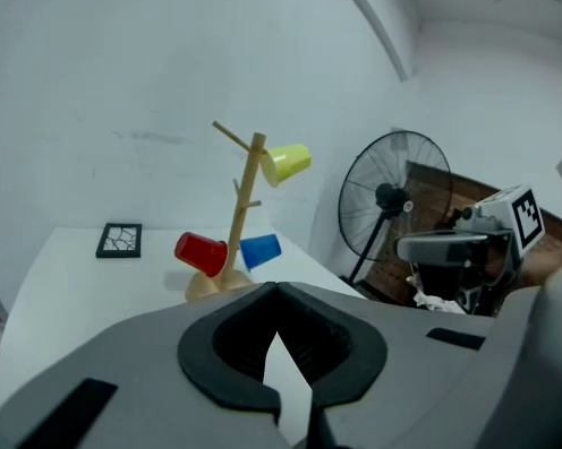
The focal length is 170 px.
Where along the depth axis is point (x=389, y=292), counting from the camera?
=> Point (x=389, y=292) sits 167.7 centimetres from the camera.
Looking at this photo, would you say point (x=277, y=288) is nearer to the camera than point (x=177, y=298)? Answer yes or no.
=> yes
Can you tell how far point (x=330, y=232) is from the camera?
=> Relative to the camera, point (x=330, y=232) sits at a depth of 121.7 centimetres.
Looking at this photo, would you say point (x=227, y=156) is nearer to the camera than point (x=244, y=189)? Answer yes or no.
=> no
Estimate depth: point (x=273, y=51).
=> Looking through the camera, point (x=273, y=51) is about 42.2 centimetres away.
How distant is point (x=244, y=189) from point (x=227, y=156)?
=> Measured in 3D, the distance from point (x=227, y=156) to point (x=244, y=189) is 32.4 centimetres.
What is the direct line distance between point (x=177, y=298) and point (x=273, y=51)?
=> The 3D distance between point (x=177, y=298) and point (x=273, y=51) comes to 79.5 centimetres.
